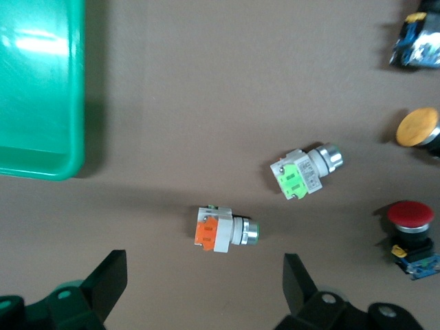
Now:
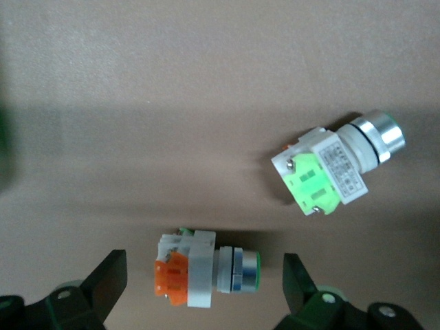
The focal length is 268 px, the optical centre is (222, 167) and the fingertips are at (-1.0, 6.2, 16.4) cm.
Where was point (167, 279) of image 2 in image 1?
[203, 233]
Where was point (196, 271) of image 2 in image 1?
[222, 229]
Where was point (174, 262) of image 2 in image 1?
[209, 223]
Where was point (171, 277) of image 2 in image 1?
[206, 232]
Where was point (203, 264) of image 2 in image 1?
[226, 225]
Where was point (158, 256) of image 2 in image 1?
[198, 219]
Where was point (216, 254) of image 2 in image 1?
[232, 221]
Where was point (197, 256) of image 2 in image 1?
[224, 220]
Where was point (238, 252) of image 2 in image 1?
[246, 221]
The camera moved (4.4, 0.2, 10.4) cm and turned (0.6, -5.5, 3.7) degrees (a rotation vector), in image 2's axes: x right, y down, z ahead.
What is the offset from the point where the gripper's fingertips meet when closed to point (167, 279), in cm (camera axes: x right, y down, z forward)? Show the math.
Match in image 1: (203, 233)
Lens distortion: small
Corrected for the turn = (203, 233) rotated by (-0.6, 5.5, -3.7) degrees = (233, 236)
Parallax in x = 233 − 167 = 66 px
Pixels from centre = 233 − 222 = 11 px
Depth = (focal length × move right − pixels from centre × move ahead) / parallax = (268 × 4.4 − 11 × 10.4) / 66 = (1179.2 − 114.4) / 66 = 1064.8 / 66 = 16.1 cm
Right of the camera = (x − centre x) × depth / focal length = (167 − 222) × 16.1 / 268 = -3.3 cm
Down from the camera = (y − centre y) × depth / focal length = (279 − 167) × 16.1 / 268 = 6.7 cm
Offset = (right, down, depth) − fingertips = (-3.3, 6.7, 16.1) − (-1.0, 6.2, 16.4) = (-2.3, 0.5, -0.3) cm
Is that point where the fingertips would close? maybe
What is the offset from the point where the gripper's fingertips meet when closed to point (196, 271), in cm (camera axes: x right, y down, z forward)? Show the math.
Match in image 1: (222, 229)
Lens distortion: small
Corrected for the turn = (222, 229) rotated by (-0.6, 5.5, -3.7) degrees = (252, 231)
Parallax in x = 252 − 196 = 56 px
Pixels from centre = 252 − 222 = 30 px
Depth = (focal length × move right − pixels from centre × move ahead) / parallax = (268 × 4.4 − 30 × 10.4) / 56 = (1179.2 − 312) / 56 = 867.2 / 56 = 15.5 cm
Right of the camera = (x − centre x) × depth / focal length = (196 − 222) × 15.5 / 268 = -1.5 cm
Down from the camera = (y − centre y) × depth / focal length = (271 − 167) × 15.5 / 268 = 6.0 cm
Offset = (right, down, depth) − fingertips = (-1.5, 6.0, 15.5) − (-1.0, 6.2, 16.4) = (-0.5, -0.2, -0.9) cm
Is that point where the fingertips would close? yes
